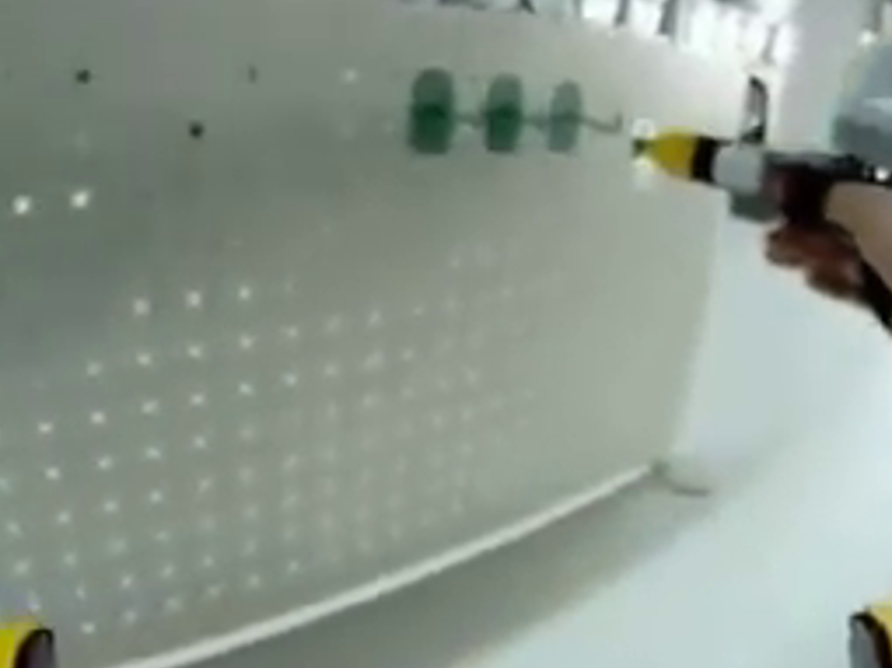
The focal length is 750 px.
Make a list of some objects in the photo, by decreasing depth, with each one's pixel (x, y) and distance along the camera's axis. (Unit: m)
- white storage bin: [715, 29]; 4.082 m
- green plastic part: [568, 99]; 0.443 m
- green plastic part: [505, 96]; 0.410 m
- green plastic part: [432, 127]; 0.384 m

